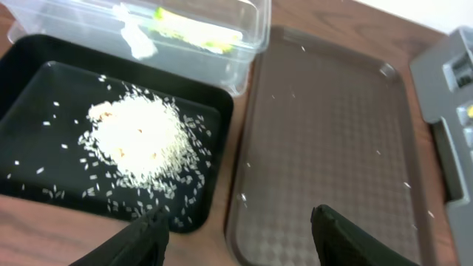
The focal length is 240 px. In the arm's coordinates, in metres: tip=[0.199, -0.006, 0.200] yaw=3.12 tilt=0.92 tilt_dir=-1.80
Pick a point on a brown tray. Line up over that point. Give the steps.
Brown tray: pixel (327, 151)
Going straight down, the gripper lands at: (189, 236)
Error right in the image ≈ 0.200 m
Error up in the image ≈ 0.126 m
Image right, in the arm's axes = (cos(yaw), sin(yaw)) = (cos(3.12), sin(3.12)) = (-1.000, 0.022)
Image up, in the arm's axes = (-sin(yaw), cos(yaw)) = (-0.022, -1.000)
Move = error right × image right + error up × image up = 0.200 × (-1.000, 0.022) + 0.126 × (-0.022, -1.000) = (-0.203, -0.122) m
New position = tip + move = (0.199, -0.006) + (-0.203, -0.122) = (-0.004, -0.128) m
Length of the move = √((-0.203)² + (-0.122)²) = 0.237 m
Lined up to begin with (within 0.02 m)? 0.237 ≥ 0.02, so no
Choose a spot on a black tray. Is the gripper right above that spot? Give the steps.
Black tray: pixel (52, 69)
Going straight down, the gripper lands at: (189, 236)
Error right in the image ≈ -0.203 m
Error up in the image ≈ 0.203 m
Image right, in the arm's axes = (cos(yaw), sin(yaw)) = (cos(3.12), sin(3.12)) = (-1.000, 0.022)
Image up, in the arm's axes = (-sin(yaw), cos(yaw)) = (-0.022, -1.000)
Move = error right × image right + error up × image up = -0.203 × (-1.000, 0.022) + 0.203 × (-0.022, -1.000) = (0.199, -0.207) m
New position = tip + move = (0.199, -0.006) + (0.199, -0.207) = (0.398, -0.213) m
Length of the move = √(0.199² + (-0.207)²) = 0.287 m
Lined up (within 0.02 m)? 0.287 ≥ 0.02, so no
